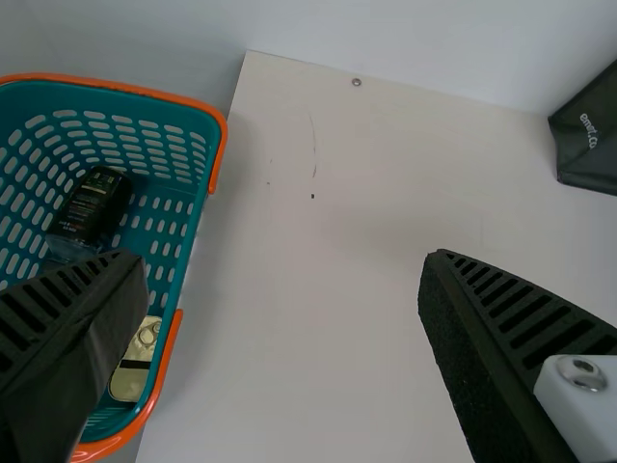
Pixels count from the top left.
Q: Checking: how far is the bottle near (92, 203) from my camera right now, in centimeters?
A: 50.8 centimeters, roughly.
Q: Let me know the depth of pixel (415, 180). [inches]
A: That's 20.1 inches.
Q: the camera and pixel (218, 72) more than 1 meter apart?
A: no
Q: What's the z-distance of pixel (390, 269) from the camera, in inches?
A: It's roughly 17.9 inches from the lens.
